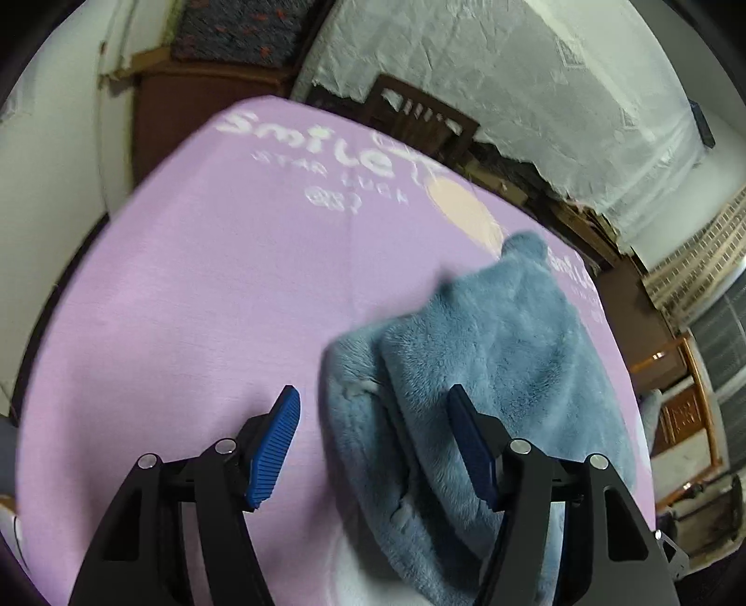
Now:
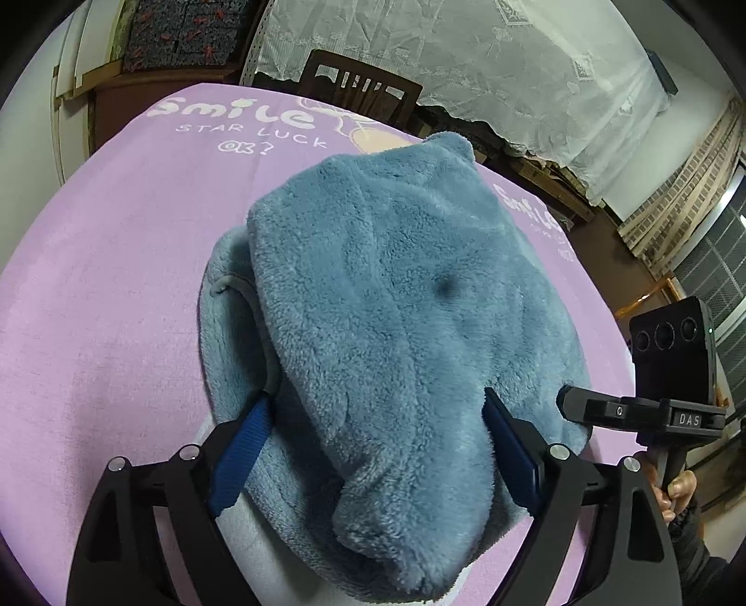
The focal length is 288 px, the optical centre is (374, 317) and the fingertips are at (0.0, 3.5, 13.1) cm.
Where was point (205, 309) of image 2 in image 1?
[337, 408]
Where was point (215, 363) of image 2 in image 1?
[357, 465]
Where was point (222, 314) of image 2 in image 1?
[361, 418]
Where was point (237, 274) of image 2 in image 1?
[373, 379]
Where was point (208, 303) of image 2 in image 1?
[341, 403]
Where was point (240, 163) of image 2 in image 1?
[331, 222]
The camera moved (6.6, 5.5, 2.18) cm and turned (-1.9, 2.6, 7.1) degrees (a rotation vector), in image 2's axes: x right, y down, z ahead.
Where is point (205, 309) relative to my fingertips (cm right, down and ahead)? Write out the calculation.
Same point in image 1: (337, 408)
Lens distortion: too large to triangulate
Estimated depth ≈ 12.2 cm
Right of the camera ≈ -8.1 cm
Down from the camera ≈ -0.4 cm
From the fingertips = (right, down, depth) − fingertips = (-8.1, -0.4, 12.2) − (0.0, 3.5, 13.1) = (-8.1, -3.9, -0.9) cm
If I closed now, would that point be between the fingertips? no
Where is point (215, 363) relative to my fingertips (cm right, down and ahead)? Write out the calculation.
Same point in image 1: (357, 465)
Lens distortion: too large to triangulate
Estimated depth ≈ 11.2 cm
Right of the camera ≈ -7.0 cm
Down from the camera ≈ 2.1 cm
From the fingertips = (right, down, depth) − fingertips = (-7.0, 2.1, 11.2) − (0.0, 3.5, 13.1) = (-7.0, -1.4, -1.9) cm
If I closed now, would that point be between the fingertips? no
